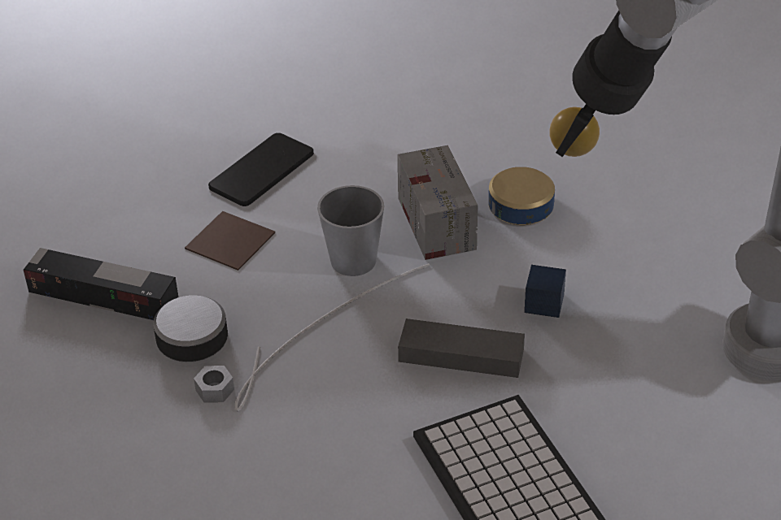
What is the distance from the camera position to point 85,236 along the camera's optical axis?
1902 millimetres

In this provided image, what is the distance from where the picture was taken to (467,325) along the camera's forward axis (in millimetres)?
1767

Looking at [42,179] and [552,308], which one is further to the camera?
[42,179]

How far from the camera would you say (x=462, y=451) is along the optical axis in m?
1.599

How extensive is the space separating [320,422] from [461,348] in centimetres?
18.4

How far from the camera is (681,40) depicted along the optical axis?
7.252ft

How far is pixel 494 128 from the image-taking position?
205.6 centimetres

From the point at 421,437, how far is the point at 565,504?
0.177 m

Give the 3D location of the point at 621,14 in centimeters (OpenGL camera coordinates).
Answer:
(24.0, 25.6, -154.0)

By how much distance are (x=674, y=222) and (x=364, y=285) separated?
16.21 inches

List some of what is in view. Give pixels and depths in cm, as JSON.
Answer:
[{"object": "block", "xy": [461, 348], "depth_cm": 170.2}]

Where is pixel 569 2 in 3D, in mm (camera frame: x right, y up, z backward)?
(278, 399, -2293)

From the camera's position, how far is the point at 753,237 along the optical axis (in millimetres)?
1599

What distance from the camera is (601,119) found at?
6.780 feet

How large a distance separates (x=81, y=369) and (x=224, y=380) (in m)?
0.177

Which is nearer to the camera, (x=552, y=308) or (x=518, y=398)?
(x=518, y=398)

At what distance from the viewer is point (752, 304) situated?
1667mm
